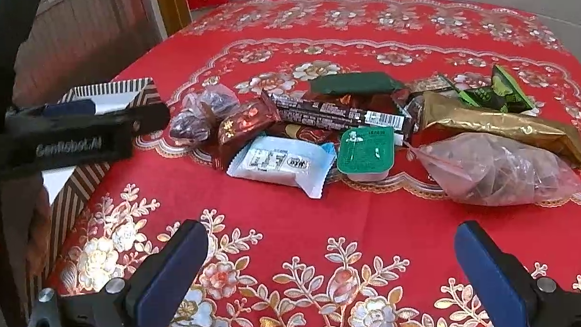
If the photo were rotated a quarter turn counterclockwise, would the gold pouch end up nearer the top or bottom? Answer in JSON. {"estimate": "top"}
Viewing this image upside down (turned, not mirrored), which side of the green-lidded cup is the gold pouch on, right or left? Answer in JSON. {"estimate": "left"}
